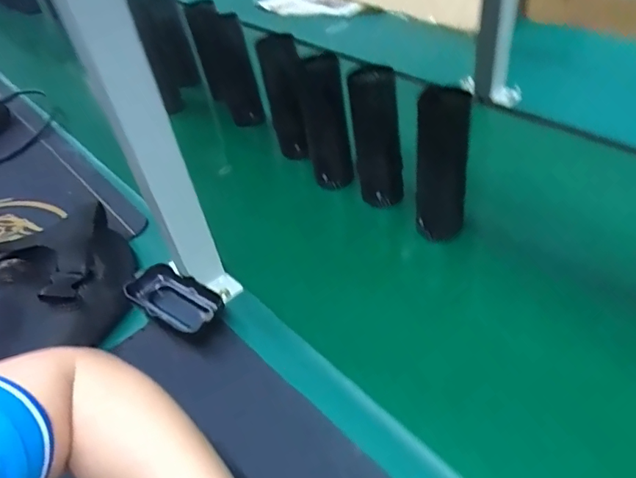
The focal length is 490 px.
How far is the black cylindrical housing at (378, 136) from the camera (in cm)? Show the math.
Edge pixels: (368, 65), (380, 208)
True size ≈ 17.4 cm
Size in pixels = sqrt((380 - 368)^2 + (208 - 65)^2) = 144 px
Distance = focal length * true size / size in pixels = 490 * 17.4 / 144 = 59.2 cm
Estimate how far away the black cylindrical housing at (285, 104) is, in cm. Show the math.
Edge pixels: (272, 33), (300, 160)
True size ≈ 18.2 cm
Size in pixels = sqrt((300 - 272)^2 + (160 - 33)^2) = 130 px
Distance = focal length * true size / size in pixels = 490 * 18.2 / 130 = 68.6 cm
